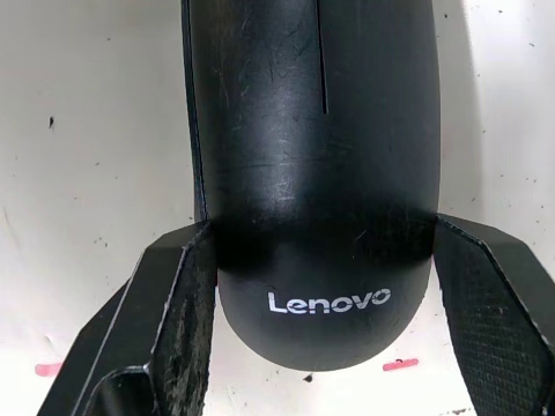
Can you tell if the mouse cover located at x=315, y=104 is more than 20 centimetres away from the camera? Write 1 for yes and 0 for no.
0

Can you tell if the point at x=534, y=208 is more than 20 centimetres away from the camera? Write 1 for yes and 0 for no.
0

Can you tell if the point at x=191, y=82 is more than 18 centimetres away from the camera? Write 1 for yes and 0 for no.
0

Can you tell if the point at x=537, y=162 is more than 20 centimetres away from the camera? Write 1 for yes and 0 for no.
0

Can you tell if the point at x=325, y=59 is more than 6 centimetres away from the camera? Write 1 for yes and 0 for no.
1

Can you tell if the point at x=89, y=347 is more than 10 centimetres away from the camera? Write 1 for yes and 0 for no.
0

